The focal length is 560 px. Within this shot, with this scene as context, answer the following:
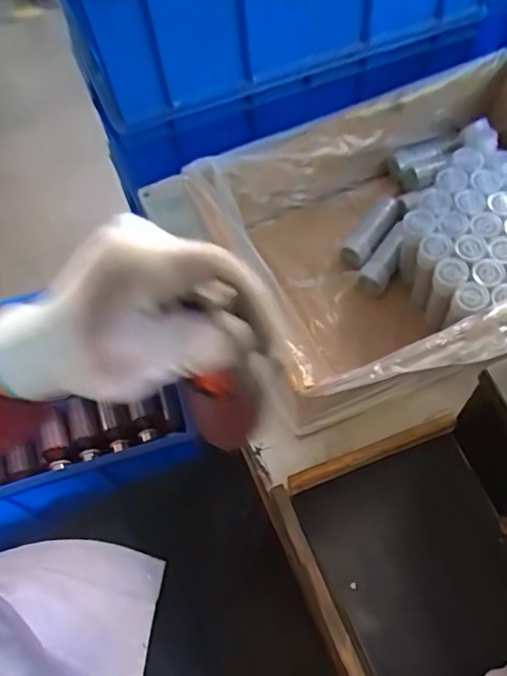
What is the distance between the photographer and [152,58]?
26.84 inches

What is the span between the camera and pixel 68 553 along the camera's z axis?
51.1 cm

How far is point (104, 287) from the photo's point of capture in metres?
0.26

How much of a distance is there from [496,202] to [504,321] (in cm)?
13.8

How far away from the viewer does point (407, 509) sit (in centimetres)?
48.8

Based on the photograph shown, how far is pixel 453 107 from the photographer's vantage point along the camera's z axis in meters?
0.63

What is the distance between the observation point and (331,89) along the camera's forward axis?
2.450 feet

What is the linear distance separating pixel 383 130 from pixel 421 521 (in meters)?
0.39

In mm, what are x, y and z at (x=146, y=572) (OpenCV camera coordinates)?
(-106, 234, 519)

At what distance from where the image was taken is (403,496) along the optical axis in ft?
1.62

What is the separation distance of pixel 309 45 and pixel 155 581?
2.041ft

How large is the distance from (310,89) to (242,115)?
91 mm

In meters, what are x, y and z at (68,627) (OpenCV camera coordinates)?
(-0.157, 0.247, 0.439)

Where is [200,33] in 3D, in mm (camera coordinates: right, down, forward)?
(-49, -287, 634)

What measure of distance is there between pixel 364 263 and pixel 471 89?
20.4 cm

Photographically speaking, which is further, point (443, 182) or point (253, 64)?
point (253, 64)

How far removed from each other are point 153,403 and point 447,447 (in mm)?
564

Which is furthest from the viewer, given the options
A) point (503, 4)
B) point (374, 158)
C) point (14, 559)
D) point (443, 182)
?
point (503, 4)

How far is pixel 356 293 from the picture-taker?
0.59 metres

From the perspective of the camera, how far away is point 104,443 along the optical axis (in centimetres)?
93.9

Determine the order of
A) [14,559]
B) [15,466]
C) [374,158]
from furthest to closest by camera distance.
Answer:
[15,466] > [374,158] > [14,559]

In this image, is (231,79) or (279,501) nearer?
(279,501)

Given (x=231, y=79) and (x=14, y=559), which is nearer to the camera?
(x=14, y=559)
